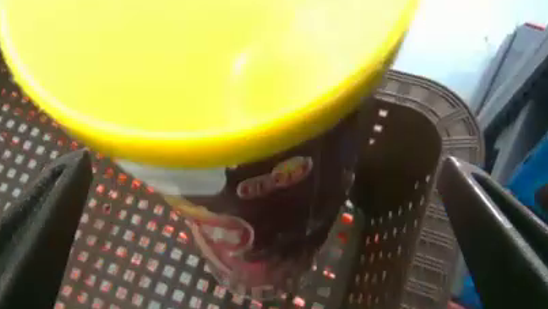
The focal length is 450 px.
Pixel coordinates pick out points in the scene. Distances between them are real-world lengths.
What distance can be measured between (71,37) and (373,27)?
0.153ft

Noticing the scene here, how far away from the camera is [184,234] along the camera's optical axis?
280 millimetres

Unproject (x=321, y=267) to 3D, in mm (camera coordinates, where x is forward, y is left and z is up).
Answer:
(268, -29, -69)

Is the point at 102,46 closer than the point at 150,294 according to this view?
Yes

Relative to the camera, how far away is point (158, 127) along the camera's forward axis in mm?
64

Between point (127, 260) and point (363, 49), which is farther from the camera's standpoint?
point (127, 260)

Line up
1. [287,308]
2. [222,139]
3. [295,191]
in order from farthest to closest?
[287,308]
[295,191]
[222,139]

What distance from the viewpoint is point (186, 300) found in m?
0.263

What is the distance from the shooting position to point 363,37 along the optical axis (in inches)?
2.72

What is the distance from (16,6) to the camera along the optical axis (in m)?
0.070

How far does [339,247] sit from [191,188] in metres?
0.208

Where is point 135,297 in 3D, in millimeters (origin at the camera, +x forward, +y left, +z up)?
(265, 87, -90)

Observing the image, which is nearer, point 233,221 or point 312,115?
point 312,115

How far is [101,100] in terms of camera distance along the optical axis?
0.065 meters

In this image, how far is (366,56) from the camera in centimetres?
6.8

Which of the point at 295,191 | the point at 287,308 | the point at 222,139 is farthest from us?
the point at 287,308

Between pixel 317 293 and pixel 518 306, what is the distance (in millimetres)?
176

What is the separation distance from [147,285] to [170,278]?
16mm

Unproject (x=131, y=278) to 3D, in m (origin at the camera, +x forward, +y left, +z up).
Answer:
(0.270, 0.091, -0.079)

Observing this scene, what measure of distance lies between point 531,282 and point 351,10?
6.5cm

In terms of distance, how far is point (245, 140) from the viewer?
0.214 feet

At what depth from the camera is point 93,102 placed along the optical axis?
6.5cm
